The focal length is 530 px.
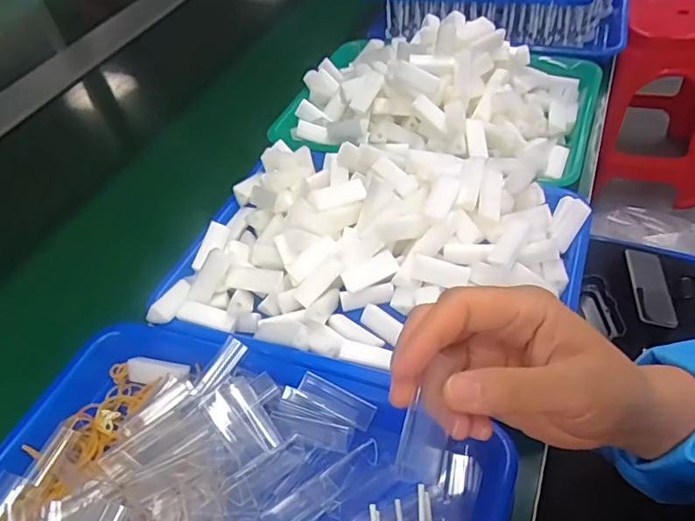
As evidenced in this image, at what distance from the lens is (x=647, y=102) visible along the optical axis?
1790 millimetres

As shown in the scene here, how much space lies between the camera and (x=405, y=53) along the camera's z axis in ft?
1.888

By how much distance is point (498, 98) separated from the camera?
0.529 meters

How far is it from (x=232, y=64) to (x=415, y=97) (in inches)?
52.65

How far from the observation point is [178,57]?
66.95 inches

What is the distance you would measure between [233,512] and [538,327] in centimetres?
20.2

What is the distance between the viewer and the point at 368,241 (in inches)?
17.21

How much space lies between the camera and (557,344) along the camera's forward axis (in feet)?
0.733

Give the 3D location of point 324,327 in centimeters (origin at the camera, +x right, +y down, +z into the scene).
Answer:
(-1.8, 5.4, 41.1)

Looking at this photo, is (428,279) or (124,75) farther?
(124,75)

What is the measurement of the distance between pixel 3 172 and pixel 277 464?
118.7 cm

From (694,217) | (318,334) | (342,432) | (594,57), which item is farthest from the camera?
(694,217)

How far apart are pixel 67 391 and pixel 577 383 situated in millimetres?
360

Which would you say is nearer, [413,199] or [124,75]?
[413,199]

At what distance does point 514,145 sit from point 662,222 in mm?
810

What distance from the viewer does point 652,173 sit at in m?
1.579

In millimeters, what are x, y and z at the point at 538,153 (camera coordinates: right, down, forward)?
(186, -102, 516)

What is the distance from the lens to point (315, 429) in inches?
13.48

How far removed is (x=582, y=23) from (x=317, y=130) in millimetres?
408

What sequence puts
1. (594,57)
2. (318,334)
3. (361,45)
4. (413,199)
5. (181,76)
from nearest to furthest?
(318,334)
(413,199)
(594,57)
(361,45)
(181,76)

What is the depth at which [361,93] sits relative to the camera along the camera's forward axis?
58.0 centimetres

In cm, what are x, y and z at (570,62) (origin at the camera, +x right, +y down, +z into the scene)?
(27.5, -24.1, 66.5)
